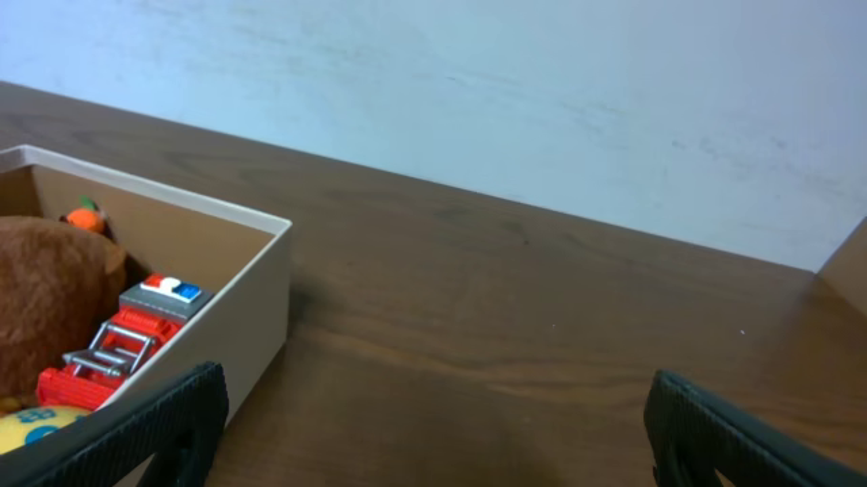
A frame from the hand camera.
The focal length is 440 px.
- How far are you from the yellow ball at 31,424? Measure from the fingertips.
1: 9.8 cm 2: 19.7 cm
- 2
